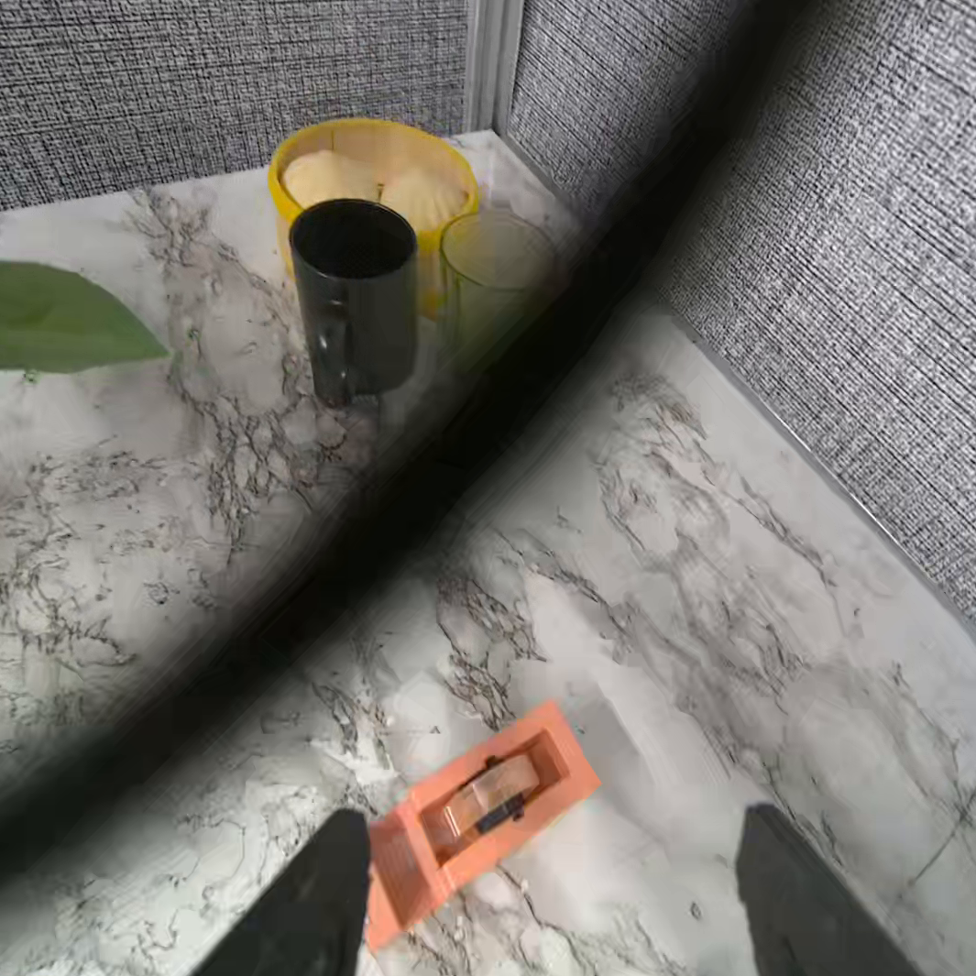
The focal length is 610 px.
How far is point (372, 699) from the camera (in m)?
0.35
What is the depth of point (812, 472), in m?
0.51
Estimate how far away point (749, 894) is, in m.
0.10
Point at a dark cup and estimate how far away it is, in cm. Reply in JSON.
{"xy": [354, 244], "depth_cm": 44.1}
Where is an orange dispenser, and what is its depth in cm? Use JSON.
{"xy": [494, 797], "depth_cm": 26.9}
